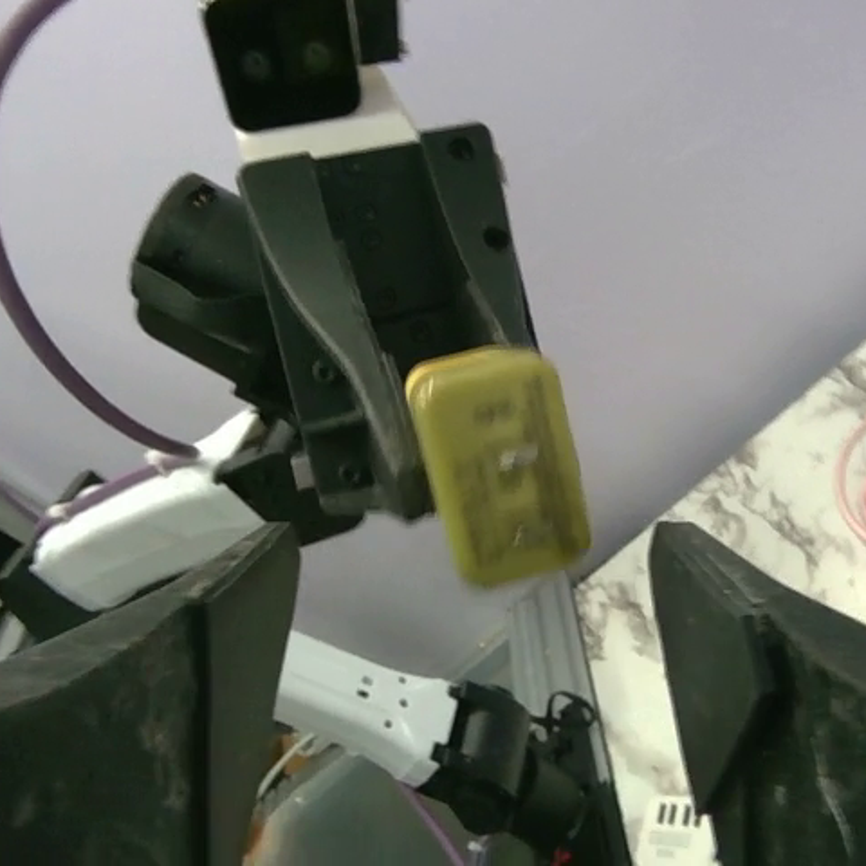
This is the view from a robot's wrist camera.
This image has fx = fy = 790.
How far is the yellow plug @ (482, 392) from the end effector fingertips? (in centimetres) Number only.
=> 2.9
